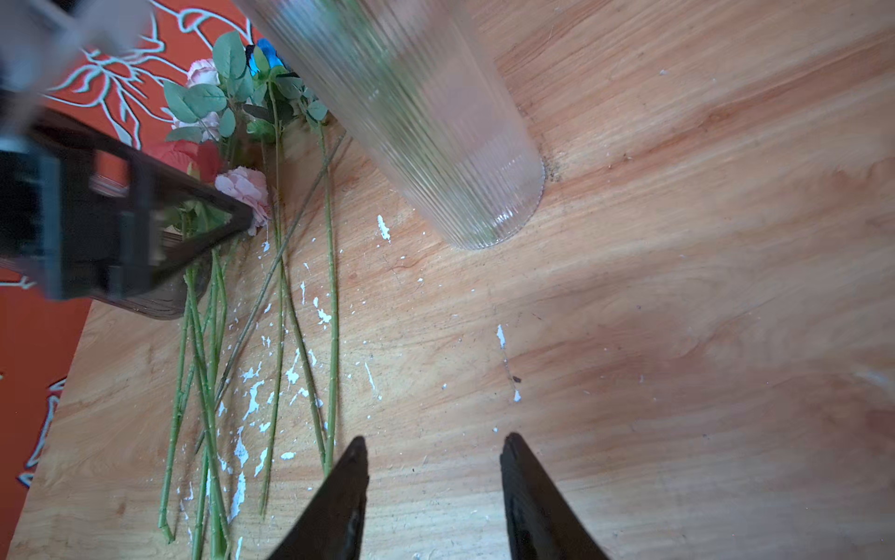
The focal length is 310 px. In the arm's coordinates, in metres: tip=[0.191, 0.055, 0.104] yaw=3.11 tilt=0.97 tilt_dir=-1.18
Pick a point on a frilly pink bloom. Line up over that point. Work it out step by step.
Frilly pink bloom: at (244, 183)
Where the gripper would land: (524, 429)
Gap right in the image ≈ -0.274 m
Gap up in the image ≈ 0.224 m
Image right, in the arm's axes = (cos(yaw), sin(yaw)) = (cos(3.11), sin(3.11)) = (-1.000, 0.032)
Image up, in the arm's axes = (-sin(yaw), cos(yaw)) = (-0.032, -1.000)
Move = gap right × image right + gap up × image up = -0.274 × (-1.000, 0.032) + 0.224 × (-0.032, -1.000) = (0.267, -0.233) m
New position = tip + move = (0.191, 0.055) + (0.267, -0.233) = (0.458, -0.178) m
Length of the move = √(0.267² + (-0.233)²) = 0.354 m
Already lined up (within 0.02 m)? 0.354 ≥ 0.02, so no
